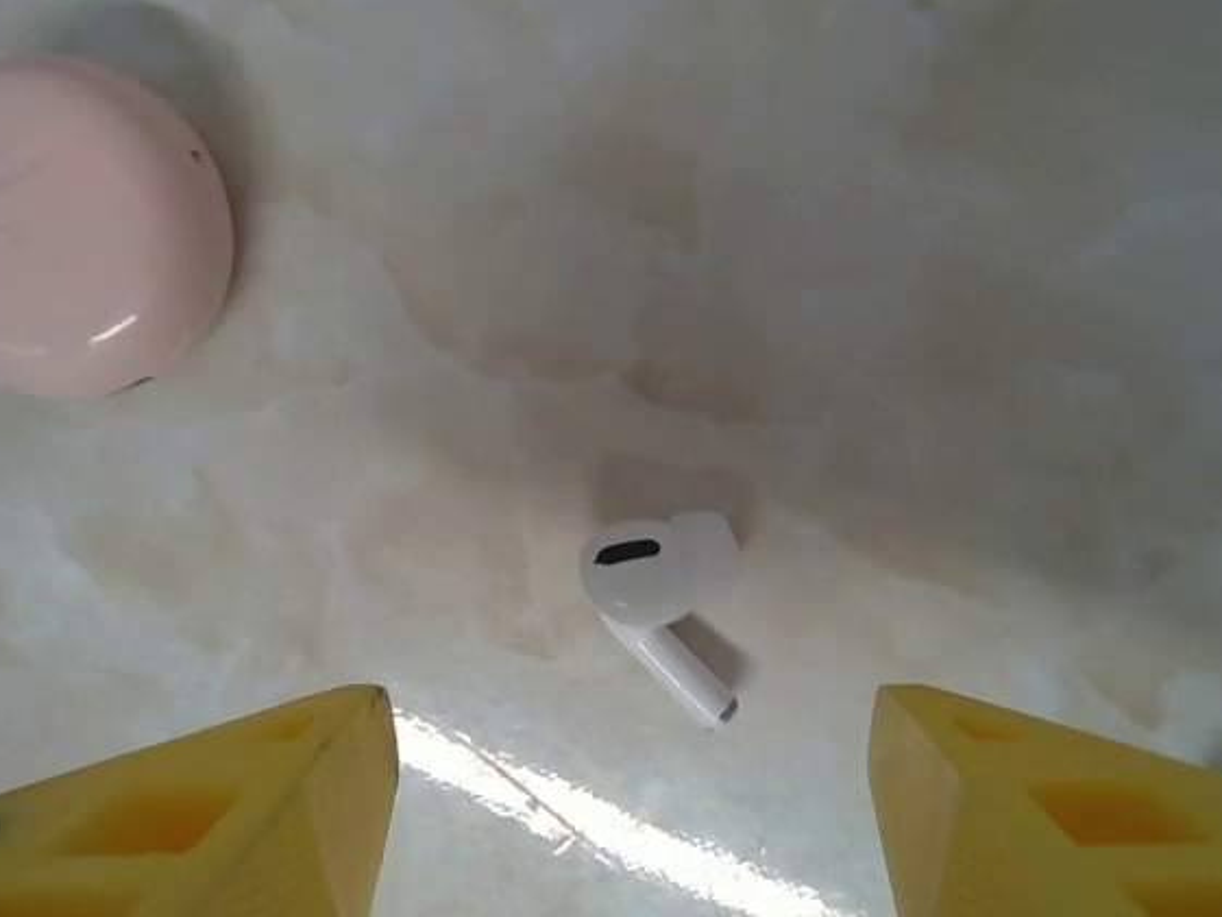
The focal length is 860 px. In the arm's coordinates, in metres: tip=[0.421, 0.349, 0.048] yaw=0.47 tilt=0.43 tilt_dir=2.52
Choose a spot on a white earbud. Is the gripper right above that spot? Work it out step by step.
White earbud: pixel (650, 569)
Where the gripper would land: (674, 639)
Offset right in the picture ≈ -0.002 m
Offset up in the picture ≈ 0.011 m
Picture right, in the arm's axes = (cos(yaw), sin(yaw)) = (cos(0.47), sin(0.47)) = (0.892, 0.453)
Picture up, in the arm's axes = (-sin(yaw), cos(yaw)) = (-0.453, 0.892)
Move = offset right * picture right + offset up * picture up = -0.002 * (0.892, 0.453) + 0.011 * (-0.453, 0.892) = (-0.007, 0.009) m
Target = tip + move = (0.421, 0.349) + (-0.007, 0.009) = (0.414, 0.358) m
Distance to move = sqrt((-0.007)^2 + 0.009^2) = 0.011 m
Lined up (within 0.02 m)? 0.011 < 0.02, so yes
